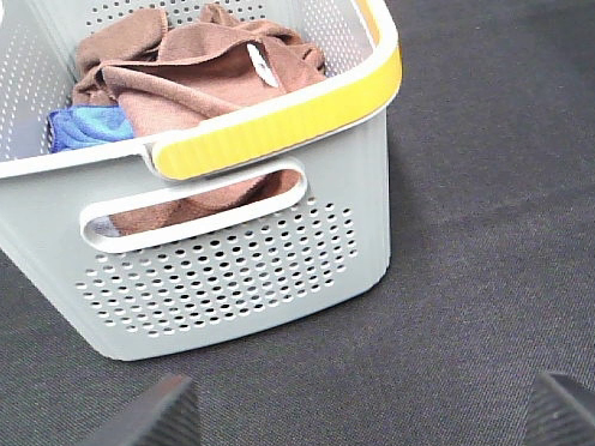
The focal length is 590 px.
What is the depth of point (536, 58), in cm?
62.5
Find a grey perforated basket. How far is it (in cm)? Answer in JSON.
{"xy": [238, 269], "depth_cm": 37.2}
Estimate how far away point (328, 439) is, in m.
0.375
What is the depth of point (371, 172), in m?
0.358
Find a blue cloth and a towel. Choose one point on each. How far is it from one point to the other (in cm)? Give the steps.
Blue cloth: at (84, 124), depth ≈ 48.3 cm
Towel: at (208, 73), depth ≈ 51.4 cm
Gap in the image plane ≈ 10.5 cm
Depth gap = 51.4 - 48.3 = 3.1 cm
Straight-line distance = √(gap in the image plane² + depth gap²) = √(10.5² + 3.1²) = 10.9 cm
